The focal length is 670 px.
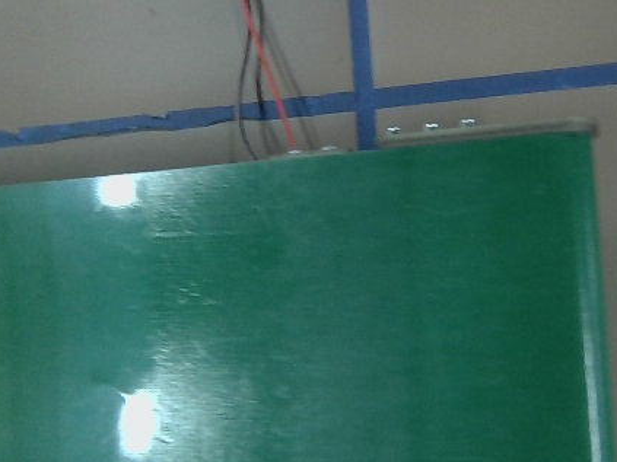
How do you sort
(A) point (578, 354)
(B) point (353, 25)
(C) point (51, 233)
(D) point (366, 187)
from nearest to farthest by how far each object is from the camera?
(A) point (578, 354) → (D) point (366, 187) → (C) point (51, 233) → (B) point (353, 25)

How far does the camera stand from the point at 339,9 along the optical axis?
1.133 feet

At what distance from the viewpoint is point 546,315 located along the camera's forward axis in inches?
9.30

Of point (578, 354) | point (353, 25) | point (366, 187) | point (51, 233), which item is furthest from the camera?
point (353, 25)

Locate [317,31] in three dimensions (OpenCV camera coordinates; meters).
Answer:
(0.005, -0.101, 0.348)

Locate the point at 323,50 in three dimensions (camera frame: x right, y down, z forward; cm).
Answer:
(0.8, -9.1, 34.6)

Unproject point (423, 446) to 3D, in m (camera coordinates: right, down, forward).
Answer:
(0.043, 0.081, 0.245)

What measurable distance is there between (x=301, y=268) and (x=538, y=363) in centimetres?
9.7

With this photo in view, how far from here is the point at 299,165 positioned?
269 millimetres

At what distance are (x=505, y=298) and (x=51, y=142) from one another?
10.71 inches

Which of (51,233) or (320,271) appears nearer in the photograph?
(320,271)

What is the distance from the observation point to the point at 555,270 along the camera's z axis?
0.776ft

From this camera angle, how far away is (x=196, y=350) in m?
0.277

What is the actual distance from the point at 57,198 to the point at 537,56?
0.225 meters

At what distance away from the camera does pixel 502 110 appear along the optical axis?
0.316 metres

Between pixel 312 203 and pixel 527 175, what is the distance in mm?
82

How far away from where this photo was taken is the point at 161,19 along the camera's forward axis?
0.376 metres

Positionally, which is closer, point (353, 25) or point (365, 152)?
point (365, 152)

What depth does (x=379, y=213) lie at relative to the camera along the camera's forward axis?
0.848 ft

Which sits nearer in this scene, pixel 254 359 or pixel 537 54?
pixel 254 359

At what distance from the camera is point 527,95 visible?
314 mm

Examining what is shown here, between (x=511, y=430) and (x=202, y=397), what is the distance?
12.3cm

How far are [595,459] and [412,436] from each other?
0.217ft
